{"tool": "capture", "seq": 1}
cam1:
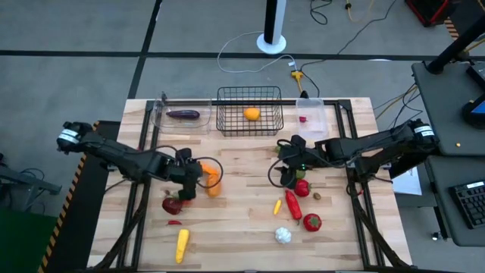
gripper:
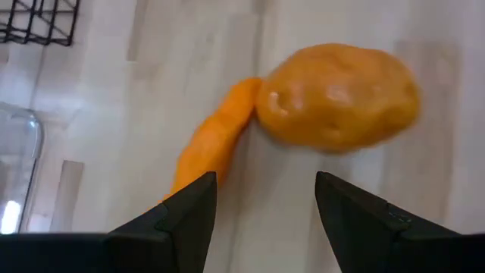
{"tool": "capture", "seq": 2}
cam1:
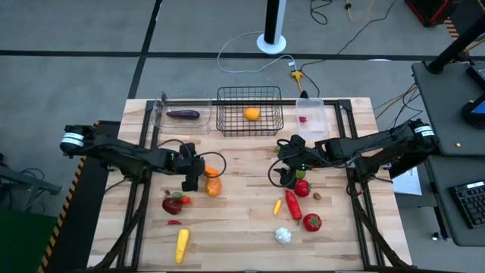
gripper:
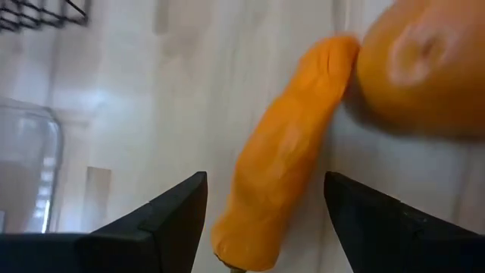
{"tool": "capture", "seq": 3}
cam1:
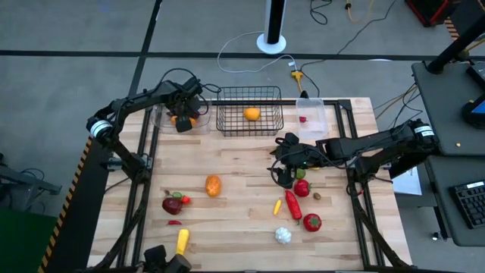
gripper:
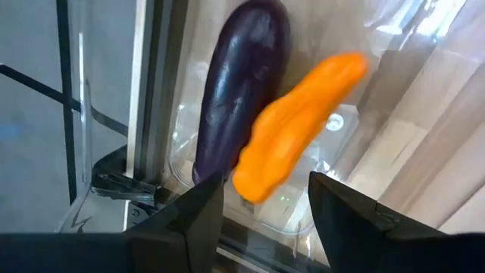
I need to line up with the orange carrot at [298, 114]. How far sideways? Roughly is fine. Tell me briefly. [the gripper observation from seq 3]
Maybe 2 centimeters to the right.

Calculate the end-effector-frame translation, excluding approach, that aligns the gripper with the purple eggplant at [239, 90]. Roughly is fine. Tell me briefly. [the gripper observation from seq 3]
1 centimeter to the left and 3 centimeters up, roughly.

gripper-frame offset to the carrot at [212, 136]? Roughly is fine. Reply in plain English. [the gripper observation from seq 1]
Should be 3 centimeters to the left, 0 centimeters up and 6 centimeters forward.

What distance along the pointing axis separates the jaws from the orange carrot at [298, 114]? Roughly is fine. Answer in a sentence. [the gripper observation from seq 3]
It's 4 centimeters.

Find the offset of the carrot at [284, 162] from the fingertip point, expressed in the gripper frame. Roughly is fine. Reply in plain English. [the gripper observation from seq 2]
Approximately 1 centimeter to the right, 1 centimeter up and 0 centimeters back.

